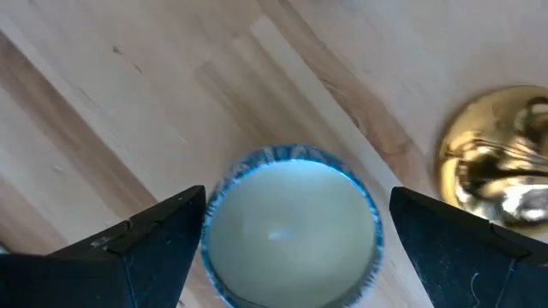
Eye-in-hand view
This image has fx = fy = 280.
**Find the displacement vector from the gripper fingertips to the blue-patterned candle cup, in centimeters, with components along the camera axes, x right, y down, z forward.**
(-0.4, 1.3, -0.8)

